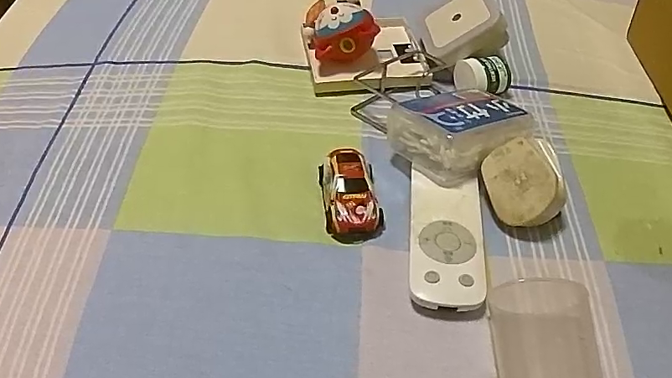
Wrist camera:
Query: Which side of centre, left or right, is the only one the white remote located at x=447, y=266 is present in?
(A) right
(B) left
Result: A
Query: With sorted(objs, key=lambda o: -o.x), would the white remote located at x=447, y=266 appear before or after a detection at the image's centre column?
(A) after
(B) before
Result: B
